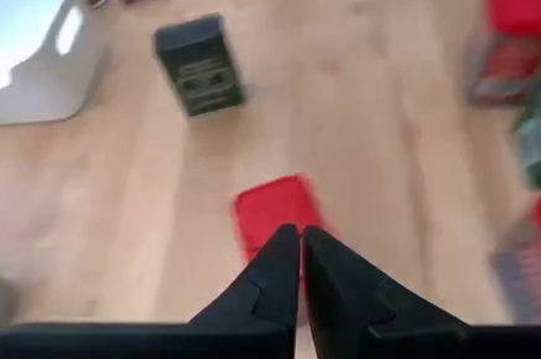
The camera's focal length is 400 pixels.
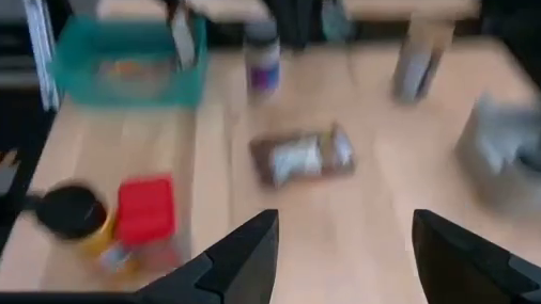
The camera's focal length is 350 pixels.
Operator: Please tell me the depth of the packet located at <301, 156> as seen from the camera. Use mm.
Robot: About 428 mm
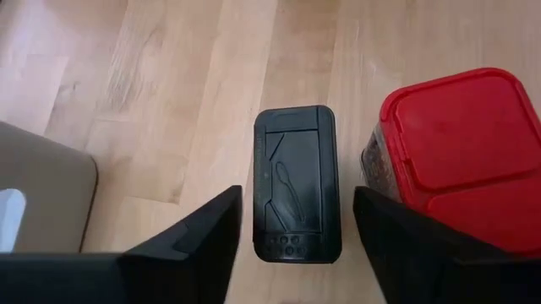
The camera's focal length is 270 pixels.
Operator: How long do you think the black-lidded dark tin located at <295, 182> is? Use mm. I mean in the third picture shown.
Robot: About 56 mm
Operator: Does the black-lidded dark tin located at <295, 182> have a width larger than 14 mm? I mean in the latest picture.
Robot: Yes
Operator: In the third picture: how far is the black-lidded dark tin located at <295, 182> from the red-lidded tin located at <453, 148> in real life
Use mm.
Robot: About 53 mm
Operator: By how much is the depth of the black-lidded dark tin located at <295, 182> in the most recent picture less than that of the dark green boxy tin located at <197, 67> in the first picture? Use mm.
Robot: 229 mm
